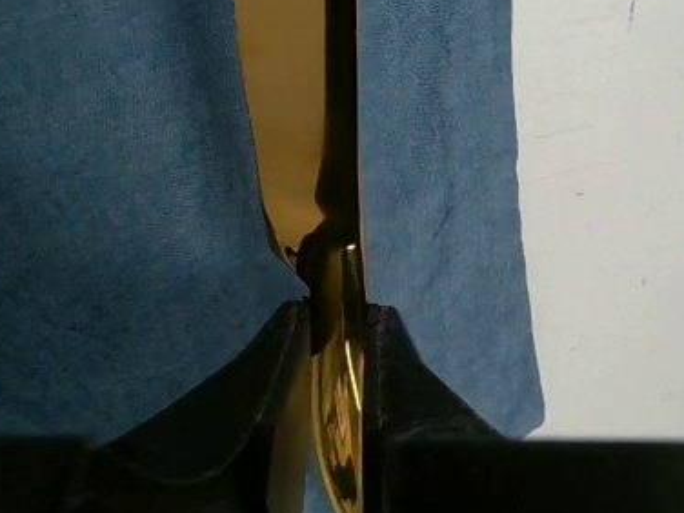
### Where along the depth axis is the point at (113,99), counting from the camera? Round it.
approximately 0.13 m

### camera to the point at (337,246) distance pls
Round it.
approximately 0.14 m

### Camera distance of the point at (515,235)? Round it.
approximately 0.22 m

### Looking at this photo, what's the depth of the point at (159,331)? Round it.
approximately 0.16 m

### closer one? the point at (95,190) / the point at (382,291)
the point at (95,190)

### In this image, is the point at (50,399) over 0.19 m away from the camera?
no

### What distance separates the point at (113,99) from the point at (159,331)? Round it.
approximately 0.05 m

